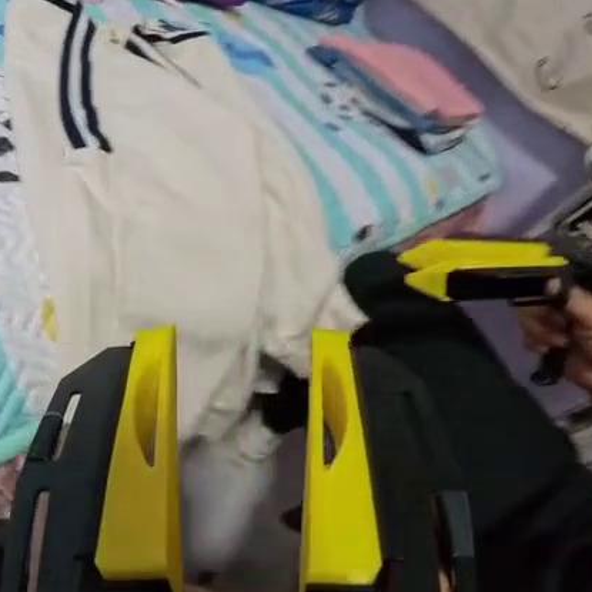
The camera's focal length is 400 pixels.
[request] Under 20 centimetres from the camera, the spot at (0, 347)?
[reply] No
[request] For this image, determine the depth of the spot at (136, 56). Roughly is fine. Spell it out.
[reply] Fifty-six centimetres
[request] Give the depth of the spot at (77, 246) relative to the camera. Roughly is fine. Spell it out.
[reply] Thirty-five centimetres
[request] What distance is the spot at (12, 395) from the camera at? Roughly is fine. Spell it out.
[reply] Twenty-seven centimetres
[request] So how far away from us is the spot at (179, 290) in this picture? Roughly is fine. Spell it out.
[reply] Forty-one centimetres
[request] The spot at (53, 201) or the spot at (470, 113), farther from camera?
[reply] The spot at (470, 113)
